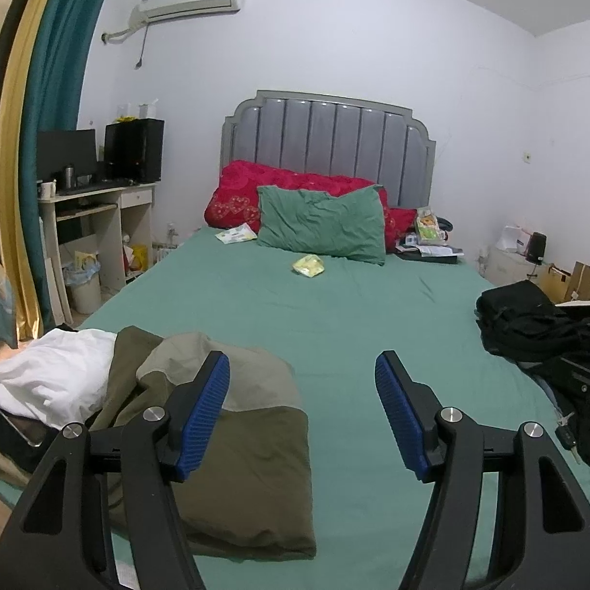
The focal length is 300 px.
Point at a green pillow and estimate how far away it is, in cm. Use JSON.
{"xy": [310, 221], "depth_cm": 132.0}
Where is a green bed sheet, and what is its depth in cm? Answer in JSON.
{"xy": [328, 324], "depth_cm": 74.5}
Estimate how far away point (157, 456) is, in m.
0.063
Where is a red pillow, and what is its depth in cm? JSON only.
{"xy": [232, 206], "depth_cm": 147.7}
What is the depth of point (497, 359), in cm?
61.6
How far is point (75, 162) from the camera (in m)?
1.282
